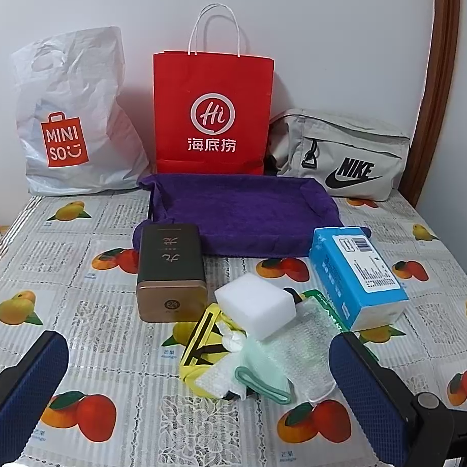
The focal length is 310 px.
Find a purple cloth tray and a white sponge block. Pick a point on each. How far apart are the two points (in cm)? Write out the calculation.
Purple cloth tray: pixel (241, 210), depth ≈ 58.1 cm
White sponge block: pixel (256, 304), depth ≈ 29.6 cm
Offset across the image ≈ 12.4 cm
Depth offset = 58.1 - 29.6 = 28.5 cm
Distance = √(offset across the image² + depth offset²) = √(12.4² + 28.5²) = 31.1 cm
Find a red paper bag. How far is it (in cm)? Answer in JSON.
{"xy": [211, 116], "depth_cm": 57.0}
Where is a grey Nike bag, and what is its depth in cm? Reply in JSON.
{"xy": [342, 156], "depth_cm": 60.2}
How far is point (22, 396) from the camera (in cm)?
7.2
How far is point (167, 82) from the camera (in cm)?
53.2
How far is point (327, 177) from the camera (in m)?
0.62
